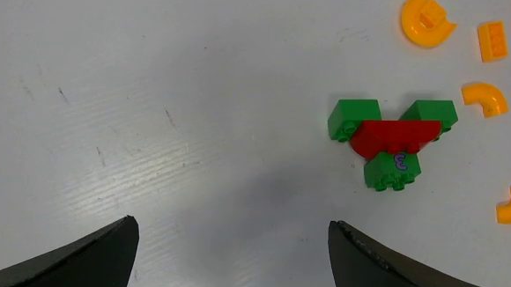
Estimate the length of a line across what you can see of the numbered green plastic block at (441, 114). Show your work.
Physical size ≈ 3.7 cm
Edges: (412, 105), (458, 120)
Size in pixels = √((458 − 412)² + (120 − 105)²) = 48 px
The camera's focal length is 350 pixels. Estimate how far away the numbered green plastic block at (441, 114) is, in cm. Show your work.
Distance from the camera = focal length × physical size ÷ size in pixels = 350 × 3.7 ÷ 48 = 27.0 cm
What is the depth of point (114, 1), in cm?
27.9
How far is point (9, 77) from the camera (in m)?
0.272
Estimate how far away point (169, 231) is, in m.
0.285
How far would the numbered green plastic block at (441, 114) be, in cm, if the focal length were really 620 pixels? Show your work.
Distance from the camera = focal length × physical size ÷ size in pixels = 620 × 3.7 ÷ 48 = 47.8 cm
